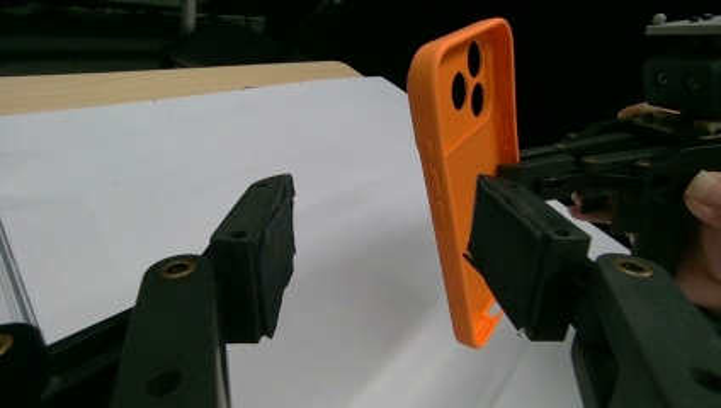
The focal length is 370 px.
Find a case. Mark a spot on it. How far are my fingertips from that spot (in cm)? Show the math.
Where the fingertips would meet: at (393, 225), depth ~ 11.2 cm
Case: at (463, 153), depth ~ 17.1 cm
Ahead = object depth - fingertip depth = 17.1 - 11.2 = 5.9 cm
Right of the fingertips ~ 3.8 cm
Down from the fingertips ~ -3.0 cm
Distance = sqrt(ahead**2 + right**2 + down**2) = sqrt(5.9**2 + 3.8**2 + (-3.0)**2) = 7.6 cm
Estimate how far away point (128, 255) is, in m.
0.251
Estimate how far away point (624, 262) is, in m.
0.071
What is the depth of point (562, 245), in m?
0.073
